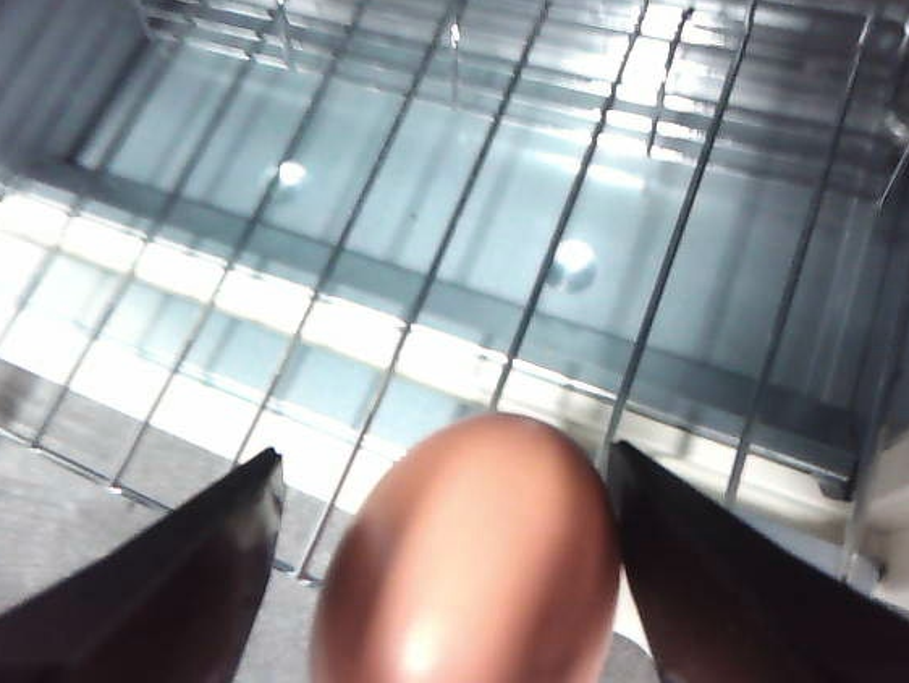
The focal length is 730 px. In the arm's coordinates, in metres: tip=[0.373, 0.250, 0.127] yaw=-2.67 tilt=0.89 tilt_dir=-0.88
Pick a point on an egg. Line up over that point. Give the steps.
Egg: pixel (466, 554)
Where the gripper would land: (450, 467)
Error right in the image ~ 0.007 m
Error up in the image ~ -0.017 m
Image right, in the arm's axes = (cos(yaw), sin(yaw)) = (cos(-2.67), sin(-2.67)) = (-0.891, -0.454)
Image up, in the arm's axes = (-sin(yaw), cos(yaw)) = (0.454, -0.891)
Move = error right * image right + error up * image up = 0.007 * (-0.891, -0.454) + (-0.017) * (0.454, -0.891) = (-0.014, 0.012) m
New position = tip + move = (0.373, 0.250) + (-0.014, 0.012) = (0.359, 0.262) m
Length of the move = sqrt((-0.014)**2 + 0.012**2) = 0.018 m
Lined up before the move (within 0.02 m)? 0.018 < 0.02, so yes
